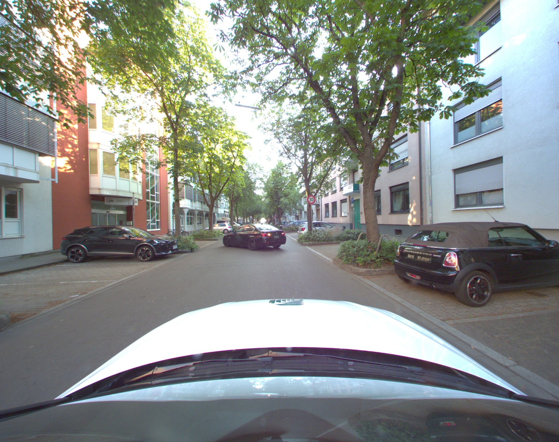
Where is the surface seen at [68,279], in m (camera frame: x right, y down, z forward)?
(-6.33, 1.73, 6.17)

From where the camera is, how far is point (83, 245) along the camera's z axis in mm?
8787

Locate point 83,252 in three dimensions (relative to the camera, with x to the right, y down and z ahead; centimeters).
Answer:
(-838, 135, 876)

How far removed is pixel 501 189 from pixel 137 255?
49.3 ft

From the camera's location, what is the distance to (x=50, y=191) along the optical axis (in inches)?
412

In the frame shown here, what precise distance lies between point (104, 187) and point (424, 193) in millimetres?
19592

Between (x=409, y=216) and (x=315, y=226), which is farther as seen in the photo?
(x=315, y=226)

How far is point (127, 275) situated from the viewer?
662cm

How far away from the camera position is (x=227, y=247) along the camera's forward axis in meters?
12.8

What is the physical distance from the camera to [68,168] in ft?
38.9

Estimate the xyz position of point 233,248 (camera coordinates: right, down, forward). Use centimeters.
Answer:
(-292, 168, 1214)

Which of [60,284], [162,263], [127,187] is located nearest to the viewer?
[60,284]

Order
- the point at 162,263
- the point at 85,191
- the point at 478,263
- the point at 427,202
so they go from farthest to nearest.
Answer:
the point at 85,191 > the point at 427,202 > the point at 162,263 > the point at 478,263

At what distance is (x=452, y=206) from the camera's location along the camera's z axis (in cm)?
1016

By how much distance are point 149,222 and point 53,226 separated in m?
9.69

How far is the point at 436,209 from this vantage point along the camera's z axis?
11104 mm

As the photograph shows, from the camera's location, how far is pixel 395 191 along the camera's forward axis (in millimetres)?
14850

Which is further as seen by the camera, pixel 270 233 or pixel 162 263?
pixel 270 233

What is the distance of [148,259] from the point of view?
8.94 m

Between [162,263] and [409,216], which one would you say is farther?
[409,216]

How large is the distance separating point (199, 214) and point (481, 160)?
35.6m

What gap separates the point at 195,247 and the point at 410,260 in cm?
1088

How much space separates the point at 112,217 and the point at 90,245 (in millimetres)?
10576
